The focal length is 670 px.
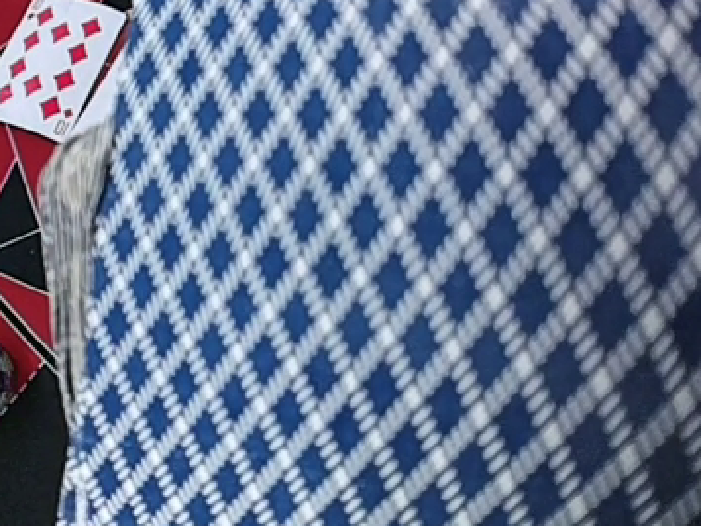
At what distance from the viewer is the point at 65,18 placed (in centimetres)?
32.8

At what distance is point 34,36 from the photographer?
1.061 ft

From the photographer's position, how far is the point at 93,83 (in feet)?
1.061

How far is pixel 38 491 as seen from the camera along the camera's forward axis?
10.75 inches

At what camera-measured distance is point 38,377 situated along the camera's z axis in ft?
0.938

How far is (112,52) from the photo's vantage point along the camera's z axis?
1.085 feet

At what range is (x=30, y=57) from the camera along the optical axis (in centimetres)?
31.9

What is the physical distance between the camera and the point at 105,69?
0.327 meters

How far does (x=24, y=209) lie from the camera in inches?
11.98
